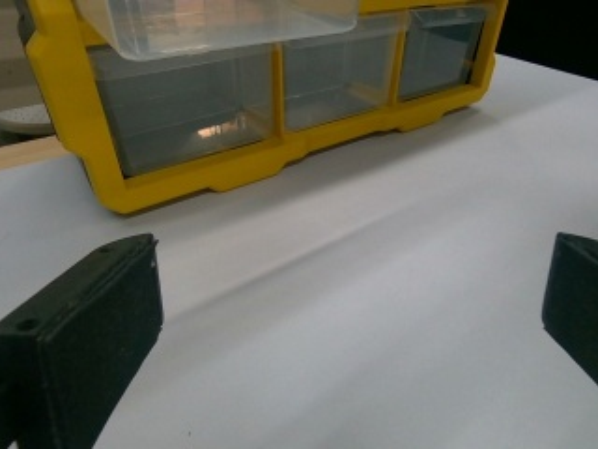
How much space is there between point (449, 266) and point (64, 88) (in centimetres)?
23.2

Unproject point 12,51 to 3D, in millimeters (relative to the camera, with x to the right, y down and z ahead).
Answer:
(-764, -461, 1088)

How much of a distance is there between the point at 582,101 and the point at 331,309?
0.44 metres

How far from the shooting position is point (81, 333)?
0.07m

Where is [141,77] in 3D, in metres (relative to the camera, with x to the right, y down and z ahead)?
(-0.092, -0.086, 0.238)

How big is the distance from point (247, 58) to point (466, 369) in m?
0.23

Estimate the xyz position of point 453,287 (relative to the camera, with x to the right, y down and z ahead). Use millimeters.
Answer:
(88, 36, 228)

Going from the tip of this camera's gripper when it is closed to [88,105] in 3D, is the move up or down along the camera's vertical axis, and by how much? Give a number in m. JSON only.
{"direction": "up", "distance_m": 0.071}

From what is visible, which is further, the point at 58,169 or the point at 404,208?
the point at 58,169

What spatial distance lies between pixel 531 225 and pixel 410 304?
122mm

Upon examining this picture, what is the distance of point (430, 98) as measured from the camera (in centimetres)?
39.2

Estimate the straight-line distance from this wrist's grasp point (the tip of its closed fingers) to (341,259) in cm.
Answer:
13.3

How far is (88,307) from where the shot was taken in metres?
0.07

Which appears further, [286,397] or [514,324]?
[514,324]

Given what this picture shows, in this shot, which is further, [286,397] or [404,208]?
[404,208]

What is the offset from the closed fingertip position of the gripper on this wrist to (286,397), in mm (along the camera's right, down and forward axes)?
(-17, 67, 62)

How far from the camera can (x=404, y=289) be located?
0.23 meters

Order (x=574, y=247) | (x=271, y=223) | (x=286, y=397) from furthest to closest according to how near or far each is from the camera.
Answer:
(x=271, y=223) > (x=286, y=397) > (x=574, y=247)

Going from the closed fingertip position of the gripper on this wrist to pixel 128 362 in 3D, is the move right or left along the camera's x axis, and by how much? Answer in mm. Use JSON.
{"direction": "left", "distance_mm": 45}

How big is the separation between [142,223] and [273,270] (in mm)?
98

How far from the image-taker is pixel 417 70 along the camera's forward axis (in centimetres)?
37.5

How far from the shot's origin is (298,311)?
0.21 meters

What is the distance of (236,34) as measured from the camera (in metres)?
0.17

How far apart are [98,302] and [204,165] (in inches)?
8.67

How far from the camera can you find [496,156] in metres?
0.35

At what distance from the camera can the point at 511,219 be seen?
27.9cm

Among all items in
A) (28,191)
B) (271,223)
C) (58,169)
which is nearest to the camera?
(271,223)
